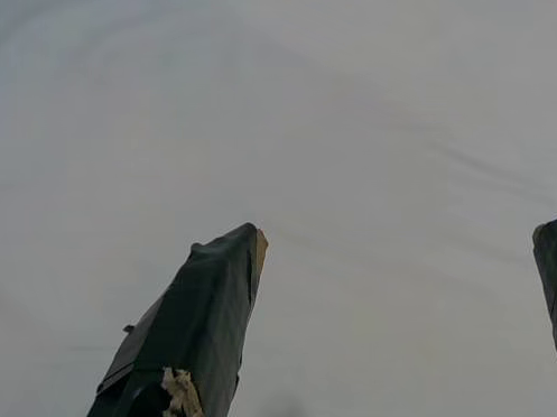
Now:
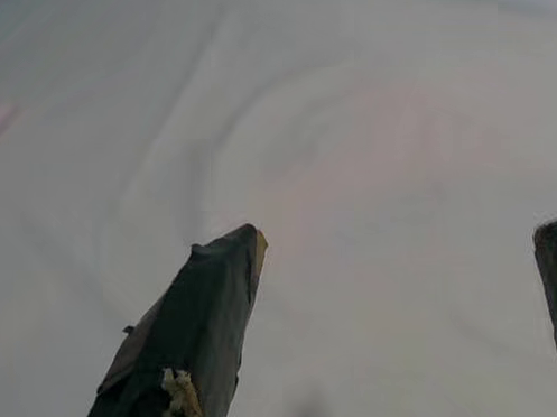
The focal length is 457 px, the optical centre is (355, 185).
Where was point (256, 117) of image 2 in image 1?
[19, 16]
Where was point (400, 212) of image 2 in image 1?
[194, 105]
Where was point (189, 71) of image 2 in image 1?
out of view
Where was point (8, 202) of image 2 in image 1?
out of view
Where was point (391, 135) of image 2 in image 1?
[188, 37]
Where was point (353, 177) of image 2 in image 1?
[142, 75]
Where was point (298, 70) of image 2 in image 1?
out of view
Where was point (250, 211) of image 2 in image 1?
[12, 110]
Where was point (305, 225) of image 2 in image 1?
[83, 121]
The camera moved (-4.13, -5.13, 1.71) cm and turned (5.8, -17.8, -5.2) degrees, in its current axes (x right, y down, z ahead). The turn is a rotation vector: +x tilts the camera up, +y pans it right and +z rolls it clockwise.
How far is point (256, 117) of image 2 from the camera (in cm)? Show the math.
In image 1: (19, 16)
Lens distortion: small
Corrected for the turn = (19, 16) rotated by (-5.8, 17.8, 5.2) degrees = (219, 69)
Shift in y = 69 - 117 = -48 px
Pixels from centre = 69 - 185 = -116 px
Depth = (focal length * move down - pixels from centre * move ahead) / shift = (457 * (-5.13) - (-116) * 1.71) / (-48) = (-2344.41 - (-198.36)) / (-48) = -2146.05 / (-48) = 44.7 cm
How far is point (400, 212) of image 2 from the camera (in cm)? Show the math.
In image 1: (194, 105)
Lens distortion: small
Corrected for the turn = (194, 105) rotated by (-5.8, 17.8, 5.2) degrees = (348, 148)
Shift in y = 148 - 212 = -64 px
Pixels from centre = 148 - 185 = -37 px
Depth = (focal length * move down - pixels from centre * move ahead) / shift = (457 * (-5.13) - (-37) * 1.71) / (-64) = (-2344.41 - (-63.27)) / (-64) = -2281.14 / (-64) = 35.6 cm
